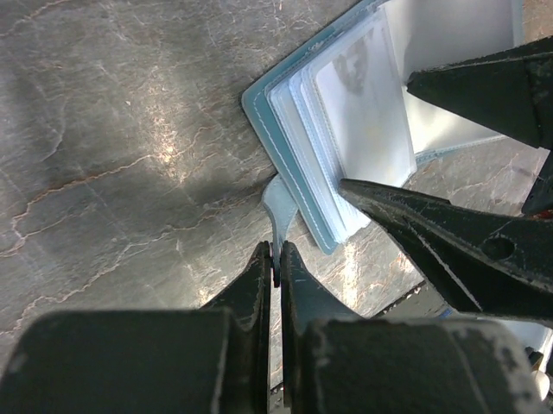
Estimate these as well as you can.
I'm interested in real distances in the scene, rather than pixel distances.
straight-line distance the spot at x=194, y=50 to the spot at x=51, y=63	45 millimeters
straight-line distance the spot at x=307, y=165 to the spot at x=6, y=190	111 millimeters
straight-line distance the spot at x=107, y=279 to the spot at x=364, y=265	160 millimeters
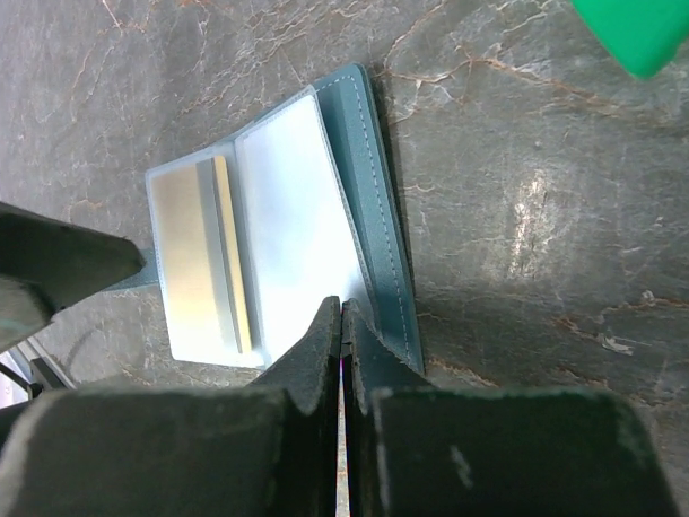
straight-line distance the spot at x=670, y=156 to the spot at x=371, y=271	85 millimeters
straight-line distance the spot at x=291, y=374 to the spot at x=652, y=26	80 millimeters
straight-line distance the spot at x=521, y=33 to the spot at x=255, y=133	103 millimeters
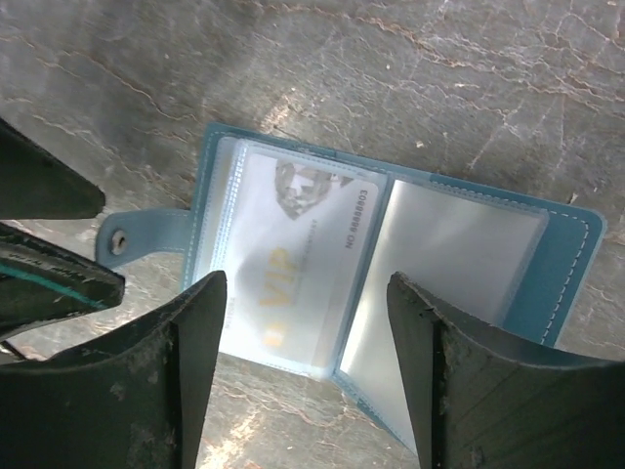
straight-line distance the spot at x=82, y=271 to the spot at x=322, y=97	112 millimeters
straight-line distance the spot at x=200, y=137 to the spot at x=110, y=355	121 millimeters
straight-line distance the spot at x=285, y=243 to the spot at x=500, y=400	108 millimeters
